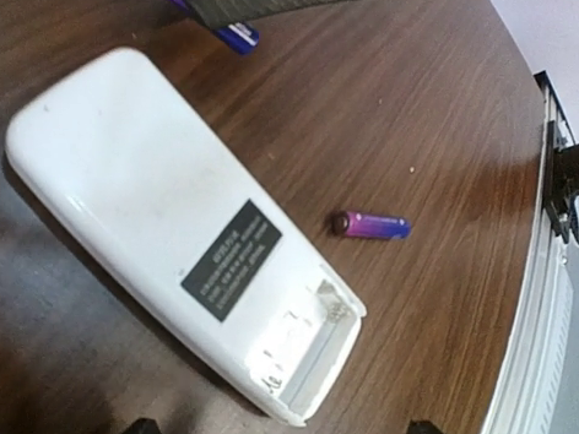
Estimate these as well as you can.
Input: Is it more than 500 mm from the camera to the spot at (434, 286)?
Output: No
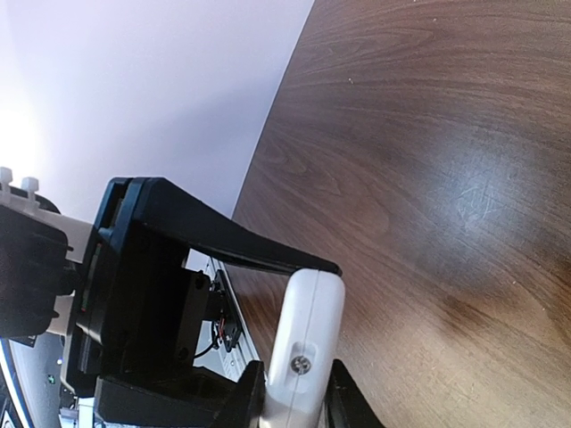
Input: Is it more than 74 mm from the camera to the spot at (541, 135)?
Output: Yes
